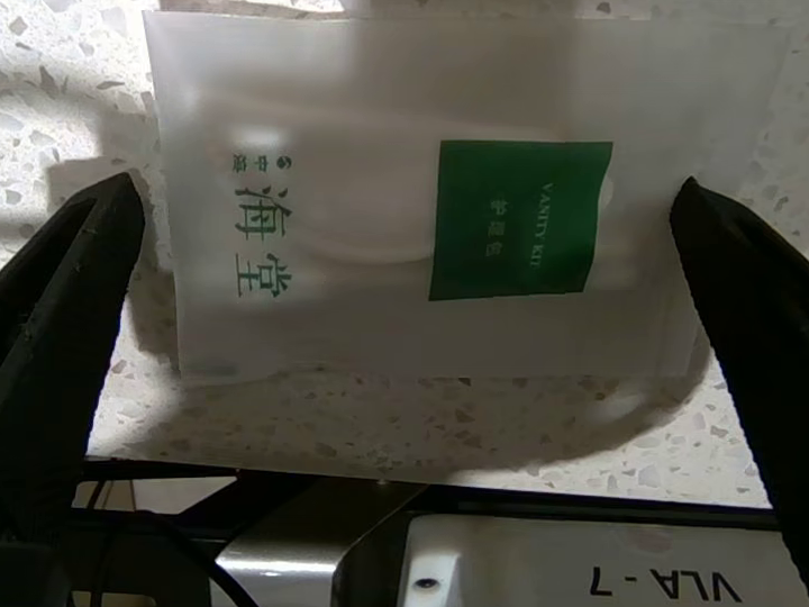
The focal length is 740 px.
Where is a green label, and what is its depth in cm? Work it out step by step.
Location: (516, 208)
Endpoints: (436, 220), (597, 222)
Size in the image = sqrt((597 - 436)^2 + (222 - 220)^2) = 161 px
Real size: about 2.8 cm
Depth = focal length * real size / size in the image = 740 * 2.8 / 161 = 12.9 cm
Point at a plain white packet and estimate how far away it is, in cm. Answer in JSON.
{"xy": [311, 109], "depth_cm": 11.7}
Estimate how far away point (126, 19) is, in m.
0.115
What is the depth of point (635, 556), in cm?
30.0
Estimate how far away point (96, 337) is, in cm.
11.1
